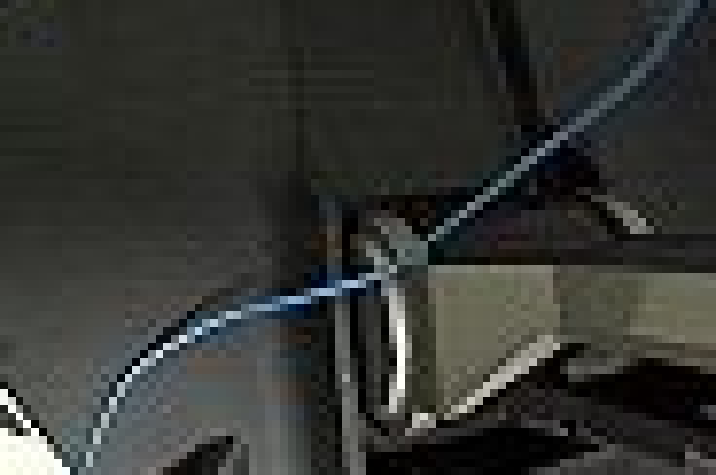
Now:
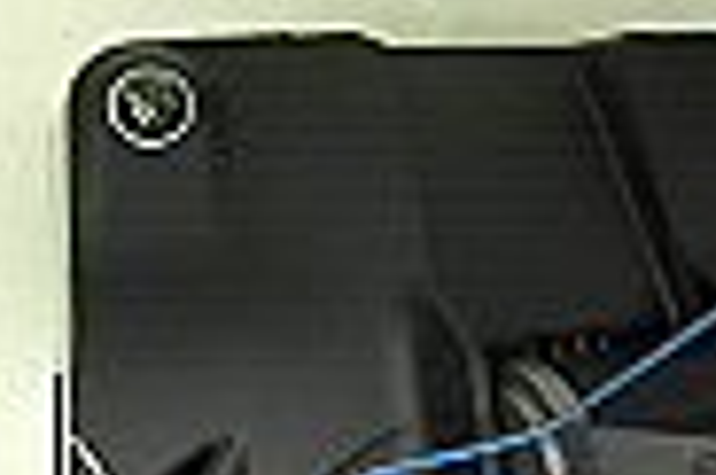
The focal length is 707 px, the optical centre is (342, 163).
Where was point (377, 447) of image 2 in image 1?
[230, 292]
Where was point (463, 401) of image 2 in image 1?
[315, 250]
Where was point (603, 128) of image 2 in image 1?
out of view
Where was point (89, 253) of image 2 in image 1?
out of view
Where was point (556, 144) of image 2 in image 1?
[431, 10]
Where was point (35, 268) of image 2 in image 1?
out of view
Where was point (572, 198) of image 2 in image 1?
[443, 64]
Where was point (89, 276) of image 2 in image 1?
out of view
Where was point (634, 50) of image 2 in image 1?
out of view
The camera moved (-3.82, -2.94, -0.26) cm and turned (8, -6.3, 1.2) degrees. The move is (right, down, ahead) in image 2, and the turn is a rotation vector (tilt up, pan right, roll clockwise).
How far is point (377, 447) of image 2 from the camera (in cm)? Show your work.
Match in image 1: (230, 292)
Lens distortion: small
Corrected for the turn = (230, 292) rotated by (-8, 6.3, -1.2) degrees = (310, 397)
Shift in x = 310 - 377 = -67 px
Pixels from centre = 310 - 342 = -32 px
Depth = (focal length * move right - pixels from centre * move ahead) / shift = (707 * (-3.82) - (-32) * (-0.26)) / (-67) = (-2700.74 - 8.32) / (-67) = -2709.06 / (-67) = 40.4 cm
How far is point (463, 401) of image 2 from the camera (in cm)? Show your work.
Match in image 1: (315, 250)
Lens distortion: small
Corrected for the turn = (315, 250) rotated by (-8, 6.3, -1.2) degrees = (396, 353)
Shift in x = 396 - 463 = -67 px
Pixels from centre = 396 - 342 = 54 px
Depth = (focal length * move right - pixels from centre * move ahead) / shift = (707 * (-3.82) - 54 * (-0.26)) / (-67) = (-2700.74 - (-14.04)) / (-67) = -2686.7 / (-67) = 40.1 cm
